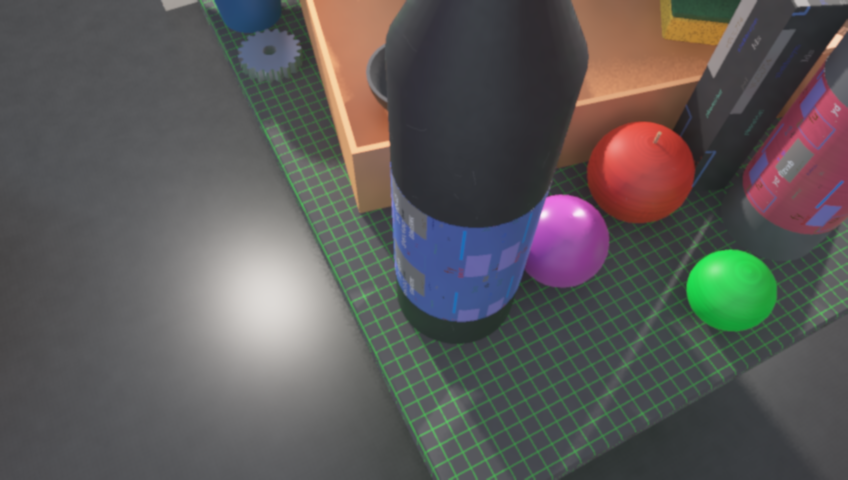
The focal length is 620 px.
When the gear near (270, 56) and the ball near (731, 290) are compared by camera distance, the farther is the gear.
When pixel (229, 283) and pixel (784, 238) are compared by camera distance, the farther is pixel (229, 283).
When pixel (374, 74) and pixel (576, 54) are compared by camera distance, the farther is pixel (374, 74).
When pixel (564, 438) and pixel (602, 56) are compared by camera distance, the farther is pixel (602, 56).
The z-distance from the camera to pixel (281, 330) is 1323 millimetres.
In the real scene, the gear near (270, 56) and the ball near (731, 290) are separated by 432 millimetres, point to point.
